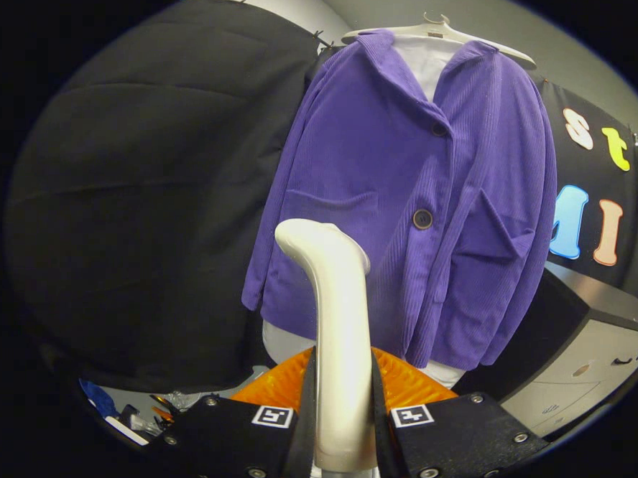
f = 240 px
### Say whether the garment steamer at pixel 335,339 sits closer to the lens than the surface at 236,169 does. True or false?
true

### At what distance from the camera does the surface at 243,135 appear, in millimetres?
approximately 756 millimetres

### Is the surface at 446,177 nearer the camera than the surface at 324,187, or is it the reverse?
the surface at 446,177

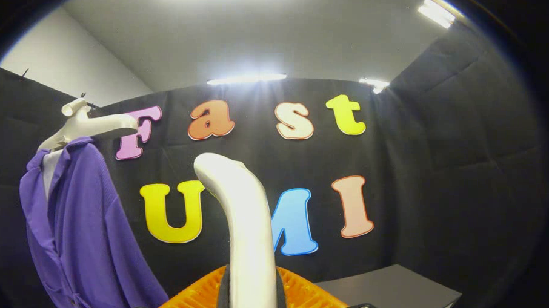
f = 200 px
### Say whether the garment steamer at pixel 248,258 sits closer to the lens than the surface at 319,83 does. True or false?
true

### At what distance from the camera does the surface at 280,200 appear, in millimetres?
approximately 753 millimetres

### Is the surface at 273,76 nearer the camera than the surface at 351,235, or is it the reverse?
the surface at 351,235

